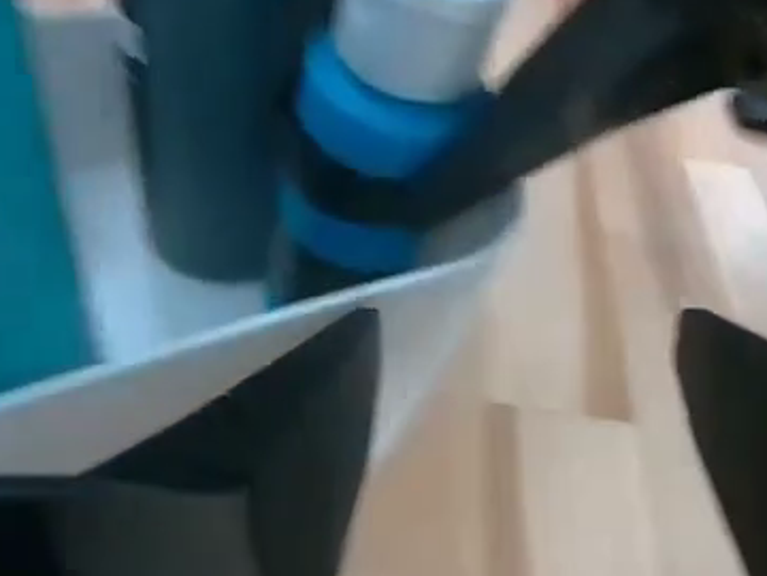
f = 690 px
(1) Does reaching the bin at 220,350 mean moving the hand left or right?
Solution: left
